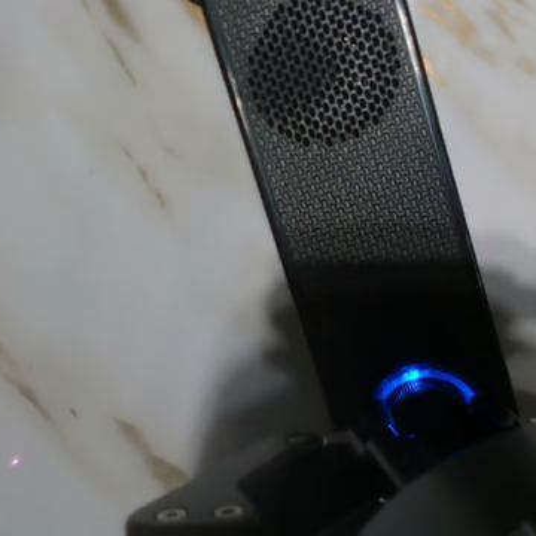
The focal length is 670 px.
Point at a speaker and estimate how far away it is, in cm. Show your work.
Location: (320, 61)
Edges: (273, 229), (452, 180)
Span in pixels = sqrt((452 - 273)^2 + (229 - 180)^2) = 186 px
Physical span ≈ 5.5 cm
Depth = focal length * physical span / span in pixels = 670 * 5.5 / 186 = 19.8 cm
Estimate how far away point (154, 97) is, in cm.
26.4
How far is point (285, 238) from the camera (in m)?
0.202
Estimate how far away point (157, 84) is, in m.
0.263
